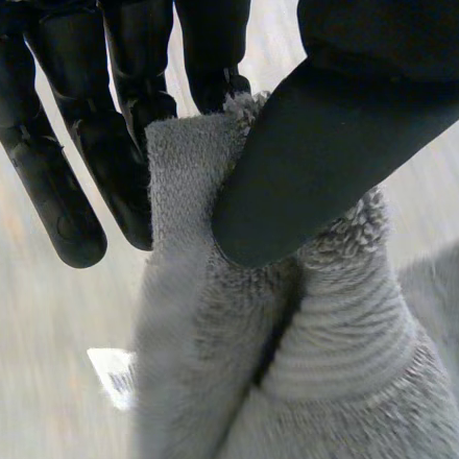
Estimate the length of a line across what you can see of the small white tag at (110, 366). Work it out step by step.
Real size: about 6.9 cm
Endpoints: (110, 348), (110, 400)
Size in pixels = 400 - 348 = 52 px
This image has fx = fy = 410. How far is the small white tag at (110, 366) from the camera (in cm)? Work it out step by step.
Distance from the camera = focal length * real size / size in pixels = 410 * 6.9 / 52 = 54.4 cm
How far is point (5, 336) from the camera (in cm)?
55.5
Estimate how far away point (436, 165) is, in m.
0.669
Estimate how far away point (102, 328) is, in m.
0.572
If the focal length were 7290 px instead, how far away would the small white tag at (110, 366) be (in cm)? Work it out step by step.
Distance from the camera = focal length * real size / size in pixels = 7290 * 6.9 / 52 = 967.3 cm
